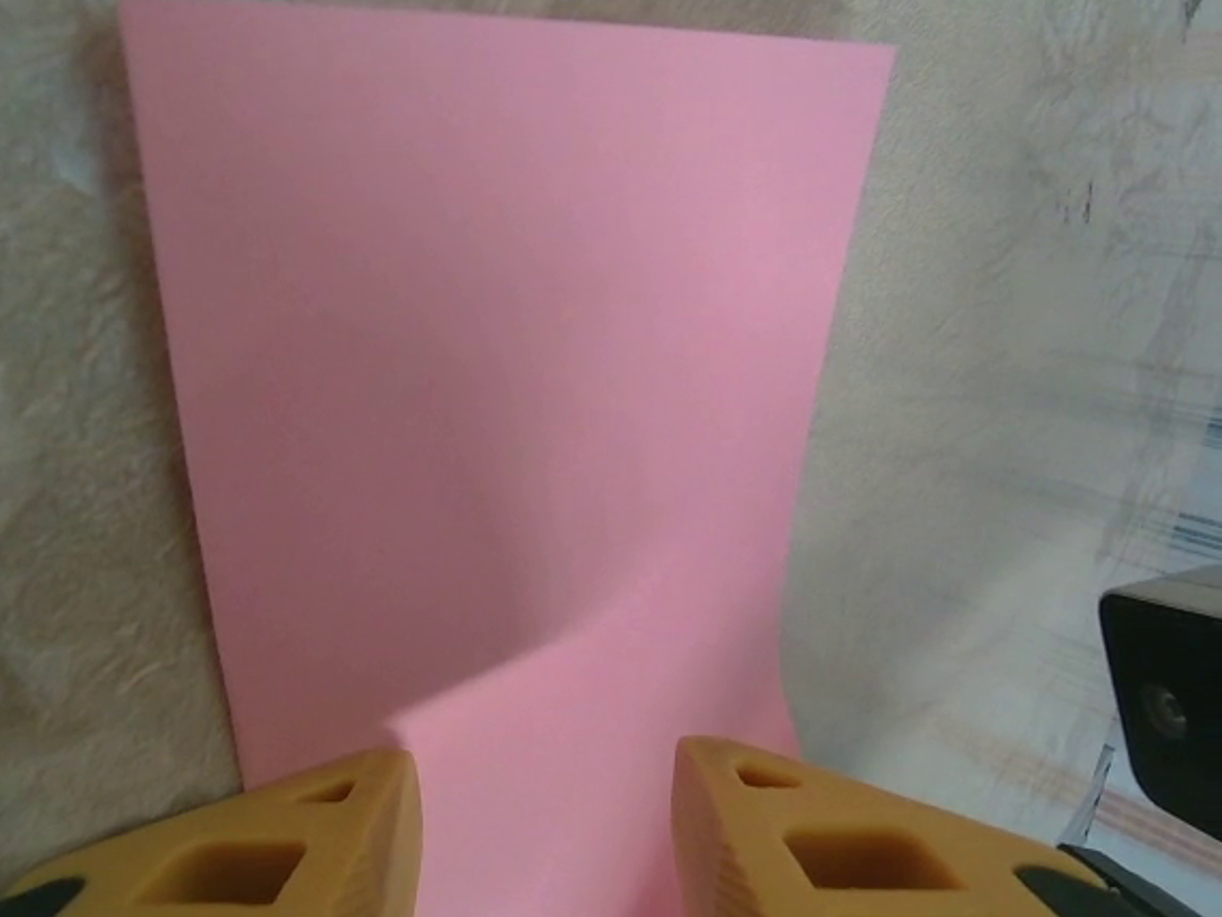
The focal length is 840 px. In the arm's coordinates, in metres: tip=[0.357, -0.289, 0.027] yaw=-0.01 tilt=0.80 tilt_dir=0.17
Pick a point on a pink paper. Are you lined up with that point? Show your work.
Pink paper: pixel (498, 274)
Going straight down, the gripper lands at: (473, 733)
Offset right in the image ≈ 0.001 m
Offset up in the image ≈ 0.055 m
Image right, in the arm's axes = (cos(yaw), sin(yaw)) = (cos(-0.01), sin(-0.01)) = (1.000, -0.010)
Image up, in the arm's axes = (-sin(yaw), cos(yaw)) = (0.010, 1.000)
Move = offset right × image right + offset up × image up = 0.001 × (1.000, -0.010) + 0.055 × (0.010, 1.000) = (0.002, 0.055) m
New position = tip + move = (0.357, -0.289) + (0.002, 0.055) = (0.359, -0.234) m
Length of the move = √(0.002² + 0.055²) = 0.055 m
Lined up (within 0.02 m)? 0.055 ≥ 0.02, so no
